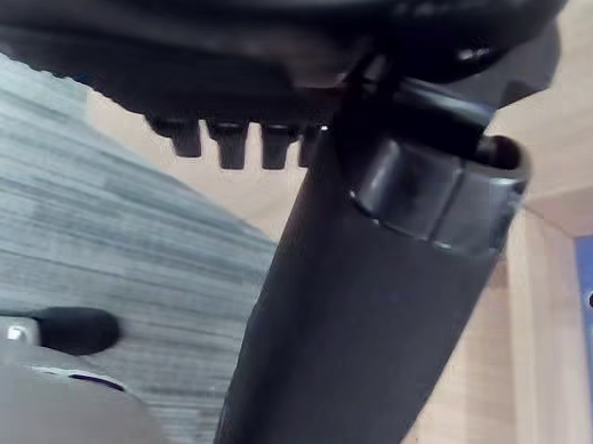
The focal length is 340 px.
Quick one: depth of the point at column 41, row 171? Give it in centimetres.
52.6 cm.

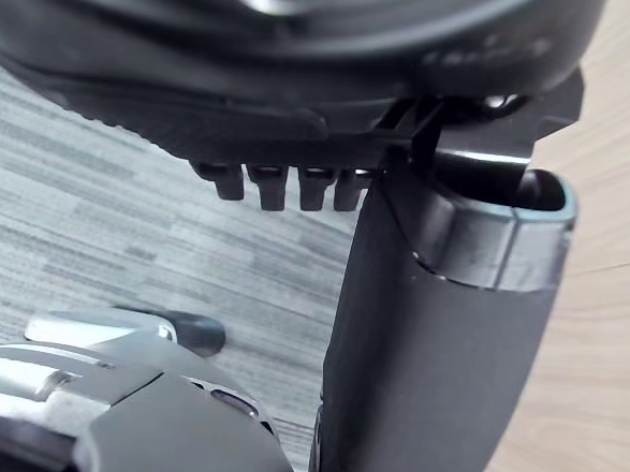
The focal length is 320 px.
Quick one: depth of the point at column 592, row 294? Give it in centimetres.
41.1 cm.

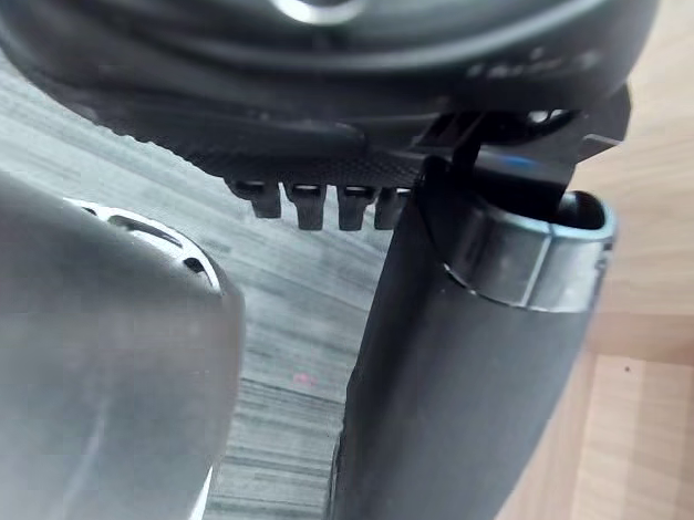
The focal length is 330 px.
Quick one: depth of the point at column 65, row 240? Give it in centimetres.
7.4 cm.

